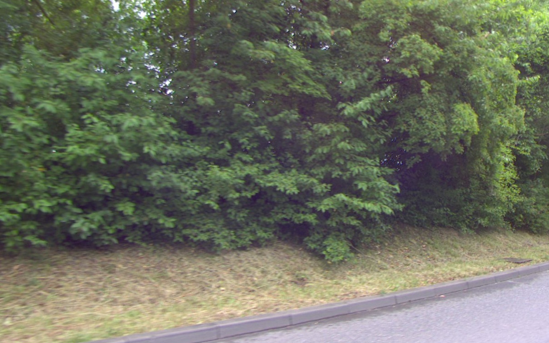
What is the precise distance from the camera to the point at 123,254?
6613mm

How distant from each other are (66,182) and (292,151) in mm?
4103

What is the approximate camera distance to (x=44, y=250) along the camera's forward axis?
6.14 metres

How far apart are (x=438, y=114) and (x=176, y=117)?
4.97 m

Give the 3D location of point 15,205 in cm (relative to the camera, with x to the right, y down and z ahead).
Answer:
(-333, 41, 558)

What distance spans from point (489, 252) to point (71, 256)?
9.34 m

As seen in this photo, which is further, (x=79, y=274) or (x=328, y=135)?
(x=328, y=135)

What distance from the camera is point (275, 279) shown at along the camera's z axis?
716 centimetres

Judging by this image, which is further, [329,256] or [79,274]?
[329,256]

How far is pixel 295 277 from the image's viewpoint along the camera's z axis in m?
7.40

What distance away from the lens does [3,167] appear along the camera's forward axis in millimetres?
5455

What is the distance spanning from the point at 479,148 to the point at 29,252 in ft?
31.3

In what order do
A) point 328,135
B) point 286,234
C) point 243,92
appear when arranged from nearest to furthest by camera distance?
point 243,92, point 286,234, point 328,135

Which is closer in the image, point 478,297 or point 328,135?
point 478,297

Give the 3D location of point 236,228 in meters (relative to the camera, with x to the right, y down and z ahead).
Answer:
(-0.68, 0.97, 7.88)

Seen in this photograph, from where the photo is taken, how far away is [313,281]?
7.10 m

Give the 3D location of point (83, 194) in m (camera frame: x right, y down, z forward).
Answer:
(-2.78, 0.31, 6.39)

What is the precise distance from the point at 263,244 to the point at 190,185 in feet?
5.63

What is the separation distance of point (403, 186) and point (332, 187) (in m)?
5.15

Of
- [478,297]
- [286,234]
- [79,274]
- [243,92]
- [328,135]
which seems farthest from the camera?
[328,135]

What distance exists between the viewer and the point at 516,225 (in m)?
15.1

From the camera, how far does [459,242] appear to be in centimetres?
1152

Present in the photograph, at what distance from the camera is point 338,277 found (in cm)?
748
